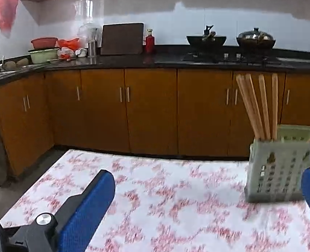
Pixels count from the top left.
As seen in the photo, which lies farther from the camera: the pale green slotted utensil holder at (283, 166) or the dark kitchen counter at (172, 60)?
The dark kitchen counter.
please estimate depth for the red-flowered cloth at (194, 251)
0.311 m.
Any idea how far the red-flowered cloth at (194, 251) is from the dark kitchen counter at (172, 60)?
1.434 m.
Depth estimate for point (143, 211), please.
0.412 m.
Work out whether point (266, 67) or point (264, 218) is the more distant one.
Point (266, 67).
